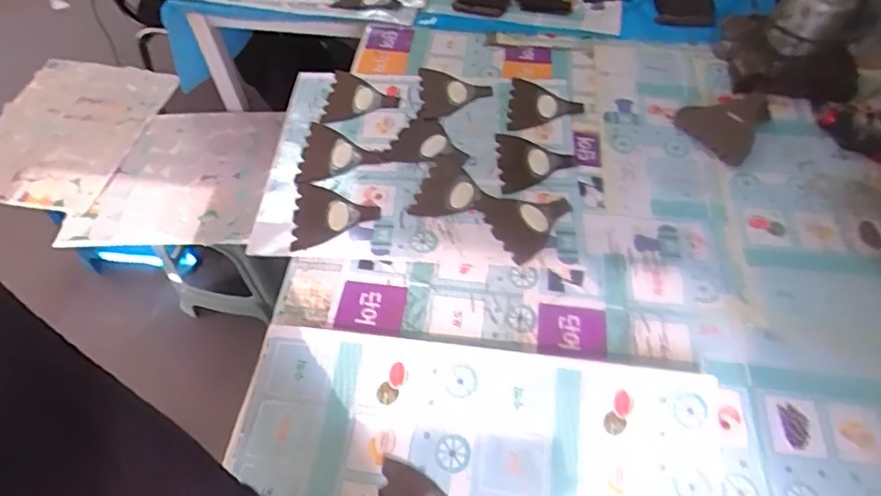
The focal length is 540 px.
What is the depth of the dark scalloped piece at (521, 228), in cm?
75.9
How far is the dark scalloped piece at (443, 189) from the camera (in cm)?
79.2
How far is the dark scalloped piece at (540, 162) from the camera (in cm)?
82.6
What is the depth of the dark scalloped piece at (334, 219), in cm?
76.2
